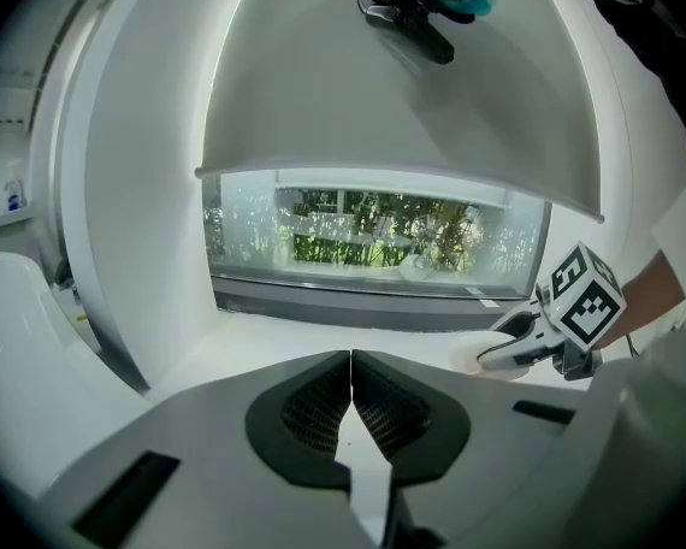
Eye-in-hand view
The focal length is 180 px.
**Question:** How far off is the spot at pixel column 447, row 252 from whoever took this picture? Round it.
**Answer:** around 52 cm

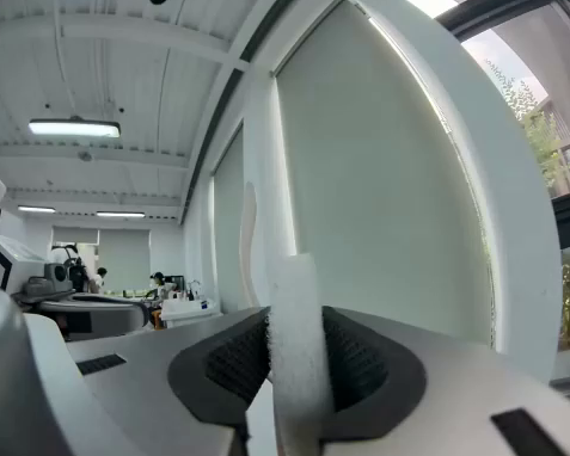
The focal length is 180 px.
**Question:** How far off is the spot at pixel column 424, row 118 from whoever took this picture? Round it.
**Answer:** around 40 cm

